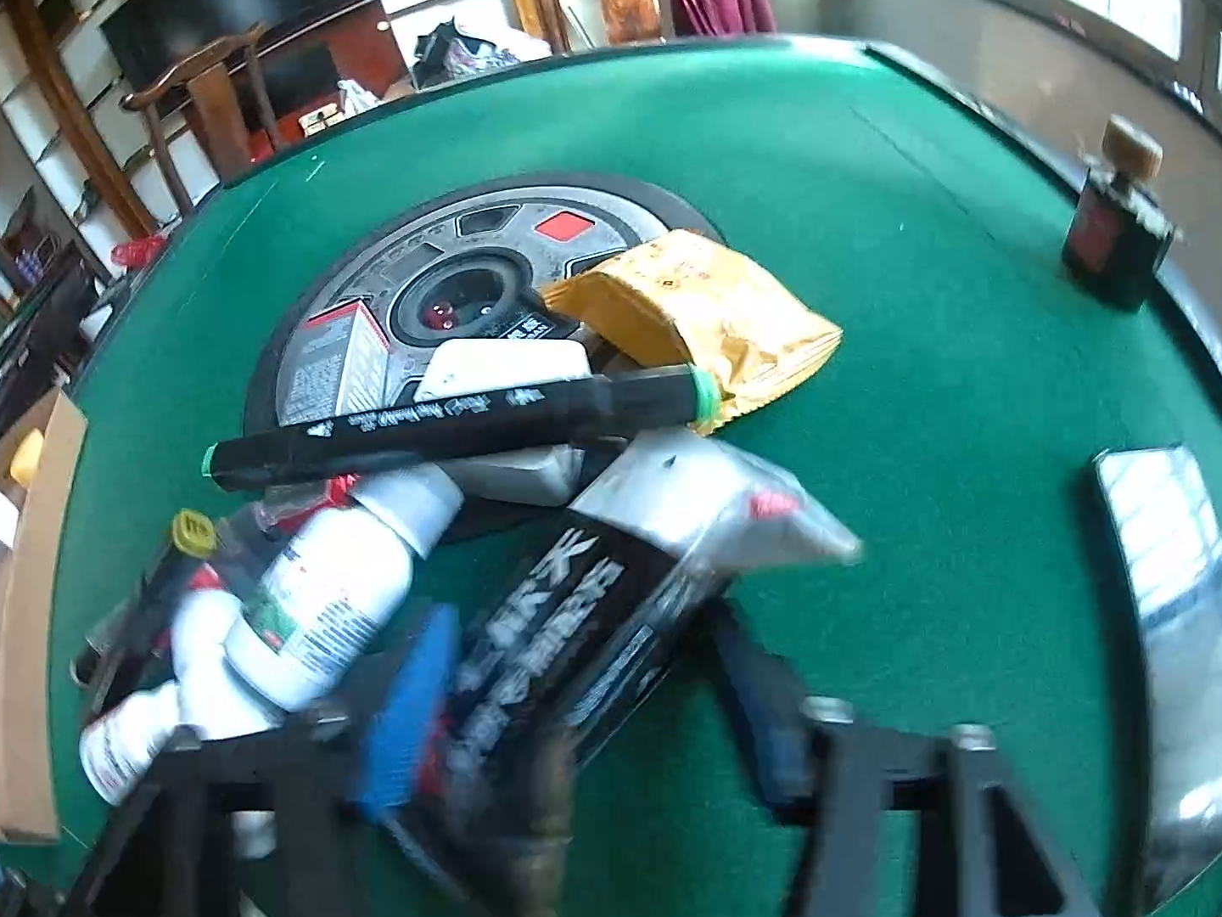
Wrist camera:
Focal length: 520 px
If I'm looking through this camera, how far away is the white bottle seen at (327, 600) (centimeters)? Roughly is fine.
About 12 cm from the camera.
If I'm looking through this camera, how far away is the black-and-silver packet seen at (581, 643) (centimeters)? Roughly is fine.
About 10 cm from the camera.
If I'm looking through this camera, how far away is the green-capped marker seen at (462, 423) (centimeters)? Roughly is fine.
About 13 cm from the camera.
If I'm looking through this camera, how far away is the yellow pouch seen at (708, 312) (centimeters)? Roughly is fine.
About 14 cm from the camera.
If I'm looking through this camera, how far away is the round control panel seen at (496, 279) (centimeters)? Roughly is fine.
About 22 cm from the camera.
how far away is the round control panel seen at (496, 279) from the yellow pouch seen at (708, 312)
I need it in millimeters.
Looks like 113 mm.
